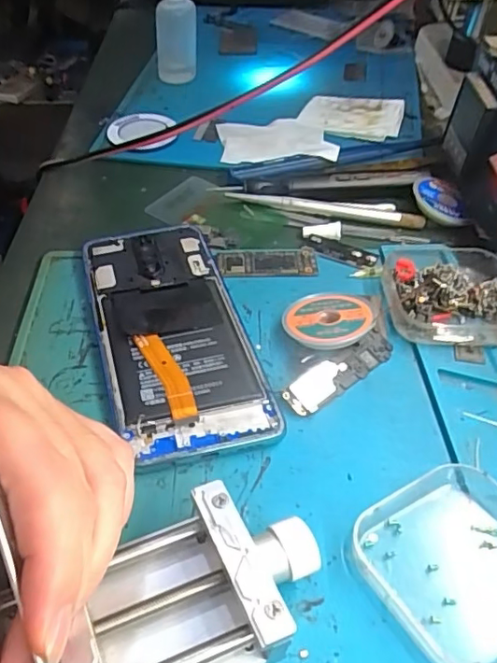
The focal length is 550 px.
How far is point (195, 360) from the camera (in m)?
0.288
